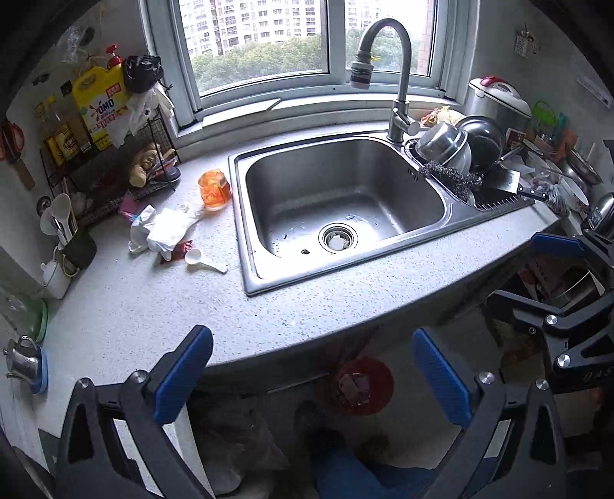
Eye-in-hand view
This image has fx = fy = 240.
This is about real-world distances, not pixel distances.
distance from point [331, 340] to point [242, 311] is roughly 128 mm
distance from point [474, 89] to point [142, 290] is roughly 1037 mm
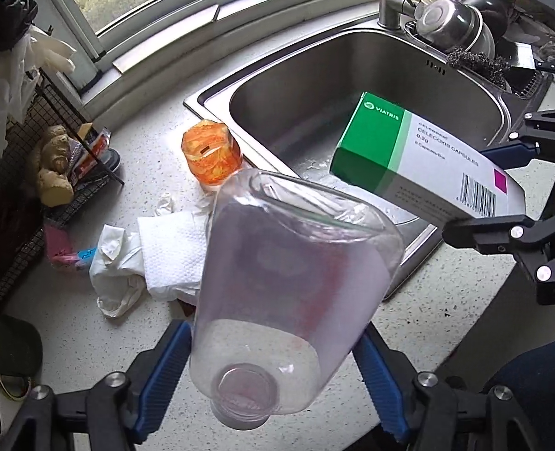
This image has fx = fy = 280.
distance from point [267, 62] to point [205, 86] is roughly 117 mm
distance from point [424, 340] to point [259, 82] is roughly 446 mm
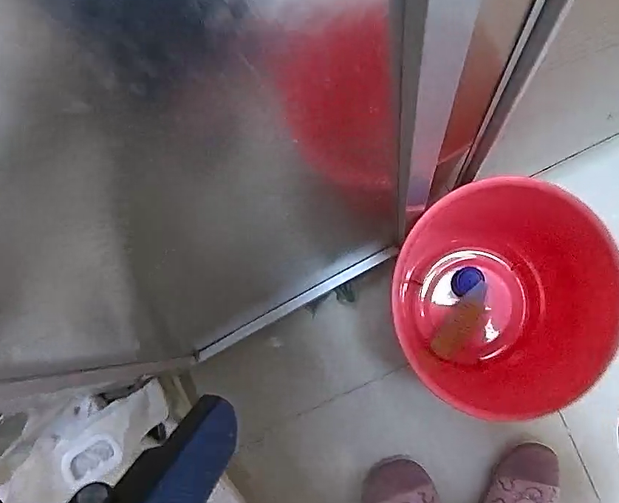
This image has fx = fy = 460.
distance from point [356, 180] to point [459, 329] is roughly 314 mm
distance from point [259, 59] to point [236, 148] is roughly 49 mm
